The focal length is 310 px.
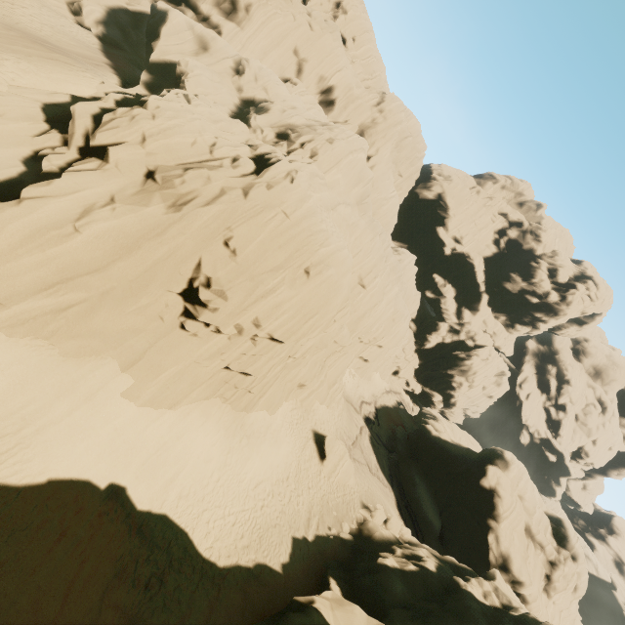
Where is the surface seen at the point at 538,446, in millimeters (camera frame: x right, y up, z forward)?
(43316, -25728, 59875)

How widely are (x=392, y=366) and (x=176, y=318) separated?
146 ft

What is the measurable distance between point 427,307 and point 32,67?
62.2 m

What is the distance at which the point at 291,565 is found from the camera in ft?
53.3

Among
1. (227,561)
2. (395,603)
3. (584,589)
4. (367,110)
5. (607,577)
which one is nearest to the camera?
(227,561)

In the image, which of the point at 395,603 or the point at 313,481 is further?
the point at 313,481

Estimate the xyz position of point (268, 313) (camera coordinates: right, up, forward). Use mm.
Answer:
(-2038, -67, 14336)

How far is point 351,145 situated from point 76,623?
84.7 ft

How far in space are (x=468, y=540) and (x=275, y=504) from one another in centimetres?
2341

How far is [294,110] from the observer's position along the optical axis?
2320 centimetres

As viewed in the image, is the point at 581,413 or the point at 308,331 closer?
the point at 308,331

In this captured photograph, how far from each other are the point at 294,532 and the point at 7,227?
19.4 metres

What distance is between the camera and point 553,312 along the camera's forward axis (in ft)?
173

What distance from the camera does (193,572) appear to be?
1265 cm

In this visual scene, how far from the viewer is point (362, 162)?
25.0 m

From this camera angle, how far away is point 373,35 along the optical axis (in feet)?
147

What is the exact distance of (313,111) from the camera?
31266 millimetres

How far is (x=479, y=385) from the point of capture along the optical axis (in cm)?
5550

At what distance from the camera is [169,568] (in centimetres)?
1204

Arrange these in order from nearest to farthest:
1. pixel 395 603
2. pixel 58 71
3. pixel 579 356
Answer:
pixel 395 603, pixel 58 71, pixel 579 356

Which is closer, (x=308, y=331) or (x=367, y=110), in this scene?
(x=308, y=331)

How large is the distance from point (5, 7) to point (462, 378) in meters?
65.2

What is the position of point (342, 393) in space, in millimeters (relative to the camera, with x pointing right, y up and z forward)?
(3133, -8476, 32875)
